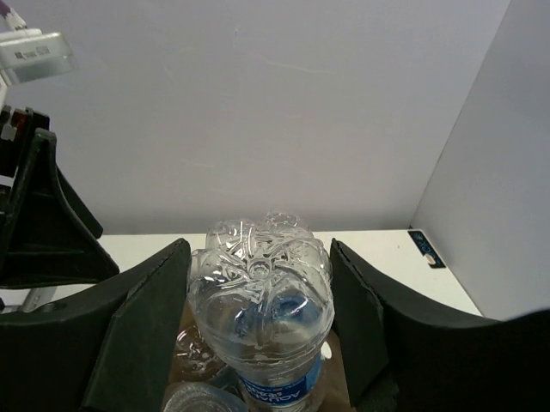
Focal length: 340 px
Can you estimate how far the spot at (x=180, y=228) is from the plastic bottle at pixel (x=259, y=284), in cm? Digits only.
59.0
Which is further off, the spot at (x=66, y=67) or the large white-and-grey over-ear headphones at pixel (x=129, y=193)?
Large white-and-grey over-ear headphones not visible.
